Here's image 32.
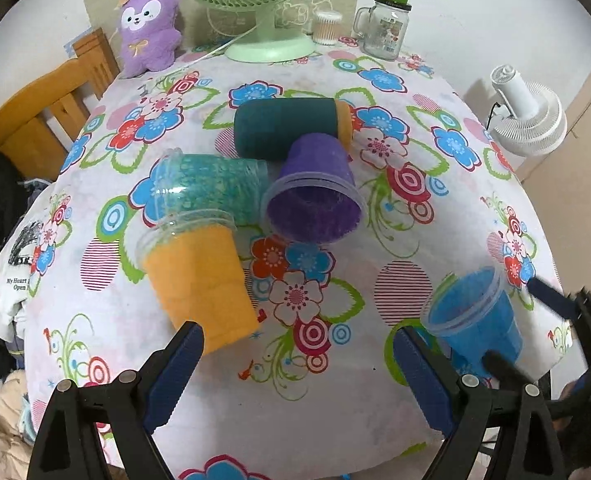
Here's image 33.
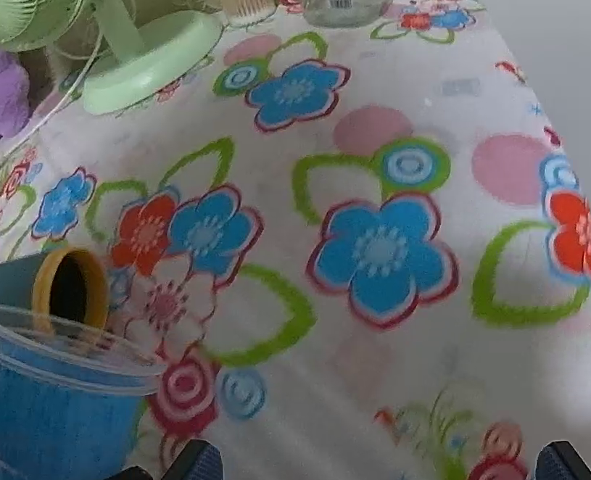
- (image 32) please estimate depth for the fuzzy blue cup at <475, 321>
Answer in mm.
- The camera's distance to the fuzzy blue cup at <475, 321> comes out to 136 millimeters.
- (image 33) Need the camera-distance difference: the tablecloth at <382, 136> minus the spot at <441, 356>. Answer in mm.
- Behind the spot at <441, 356>, at a greater camera distance, sits the tablecloth at <382, 136>, by 96 millimeters.
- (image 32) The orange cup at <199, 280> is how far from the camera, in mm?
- The camera is separated from the orange cup at <199, 280> by 138 millimeters.
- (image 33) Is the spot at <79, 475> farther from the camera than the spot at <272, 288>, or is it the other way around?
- For the spot at <79, 475> versus the spot at <272, 288>, the deeper object is the spot at <272, 288>.
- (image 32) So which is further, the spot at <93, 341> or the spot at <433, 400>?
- Seen from the camera, of the spot at <93, 341> and the spot at <433, 400> the further one is the spot at <93, 341>.
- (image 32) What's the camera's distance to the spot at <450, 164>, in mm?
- Measured from the camera, the spot at <450, 164> is 268 millimeters away.
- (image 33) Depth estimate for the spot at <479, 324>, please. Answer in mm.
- Measured from the camera, the spot at <479, 324> is 202 millimeters away.
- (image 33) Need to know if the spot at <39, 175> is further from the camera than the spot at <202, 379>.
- yes
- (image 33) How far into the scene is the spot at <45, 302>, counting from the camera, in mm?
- The spot at <45, 302> sits 227 millimeters from the camera.
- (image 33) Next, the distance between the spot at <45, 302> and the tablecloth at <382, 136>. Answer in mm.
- The distance separating the spot at <45, 302> and the tablecloth at <382, 136> is roughly 236 millimeters.
